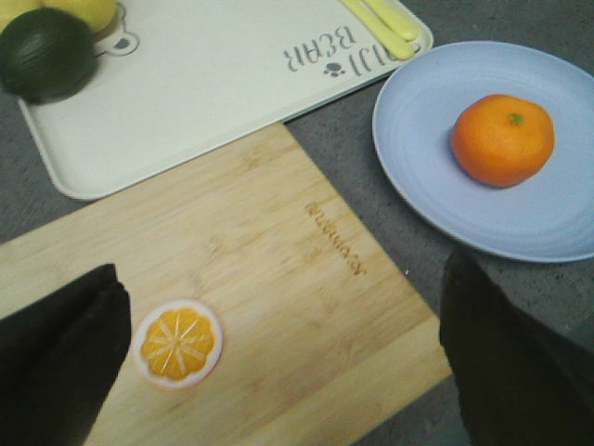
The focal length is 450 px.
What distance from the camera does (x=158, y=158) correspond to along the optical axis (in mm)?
386

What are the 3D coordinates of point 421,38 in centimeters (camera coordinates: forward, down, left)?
(45.7, -16.3, -12.4)

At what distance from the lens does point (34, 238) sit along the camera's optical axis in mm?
332

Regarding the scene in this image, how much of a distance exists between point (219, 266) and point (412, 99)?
229 mm

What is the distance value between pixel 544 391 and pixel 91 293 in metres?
0.083

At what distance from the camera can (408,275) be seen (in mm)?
336

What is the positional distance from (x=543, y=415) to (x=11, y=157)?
426mm

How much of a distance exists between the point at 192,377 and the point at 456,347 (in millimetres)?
223

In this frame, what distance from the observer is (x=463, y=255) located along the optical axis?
104 millimetres

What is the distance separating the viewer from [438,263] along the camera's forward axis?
0.342 m

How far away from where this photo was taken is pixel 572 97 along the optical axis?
410mm

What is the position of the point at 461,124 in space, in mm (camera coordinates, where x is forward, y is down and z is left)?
(352, -60, -126)

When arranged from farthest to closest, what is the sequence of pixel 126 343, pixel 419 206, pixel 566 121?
pixel 566 121, pixel 419 206, pixel 126 343

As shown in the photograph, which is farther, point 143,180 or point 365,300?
point 143,180

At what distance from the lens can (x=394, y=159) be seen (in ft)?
1.244

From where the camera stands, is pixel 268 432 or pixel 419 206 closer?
pixel 268 432

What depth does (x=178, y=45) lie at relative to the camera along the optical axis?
45.6cm

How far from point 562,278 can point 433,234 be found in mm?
96

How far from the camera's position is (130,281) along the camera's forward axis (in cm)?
31.8

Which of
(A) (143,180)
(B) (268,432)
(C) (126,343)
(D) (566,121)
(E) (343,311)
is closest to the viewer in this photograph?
(C) (126,343)

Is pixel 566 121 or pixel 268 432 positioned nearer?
pixel 268 432

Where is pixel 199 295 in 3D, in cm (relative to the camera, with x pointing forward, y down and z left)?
(31.5, 6.4, 6.8)

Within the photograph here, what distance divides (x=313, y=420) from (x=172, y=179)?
0.666 ft
